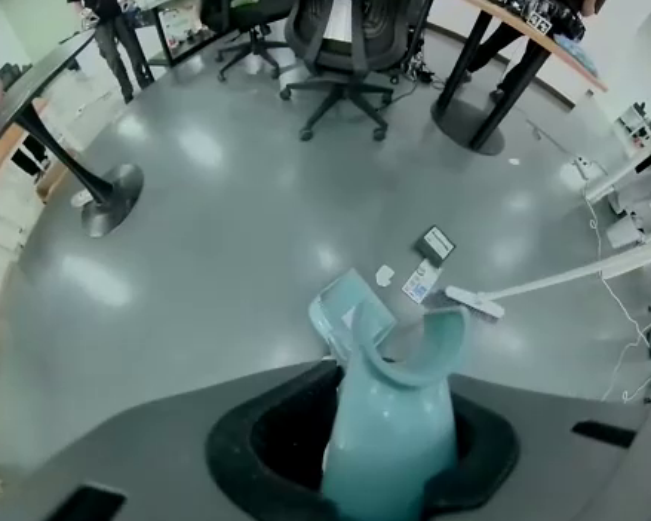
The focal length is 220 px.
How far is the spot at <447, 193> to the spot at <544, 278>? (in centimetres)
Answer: Around 74.3cm, point to point.
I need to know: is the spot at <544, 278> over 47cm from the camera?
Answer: yes
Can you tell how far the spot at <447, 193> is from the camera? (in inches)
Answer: Its depth is about 41.0in.
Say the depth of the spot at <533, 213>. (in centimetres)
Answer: It's about 102.5cm away.
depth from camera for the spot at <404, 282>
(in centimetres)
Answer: The depth is 88.5cm.
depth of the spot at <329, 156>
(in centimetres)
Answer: 110.0cm, roughly.
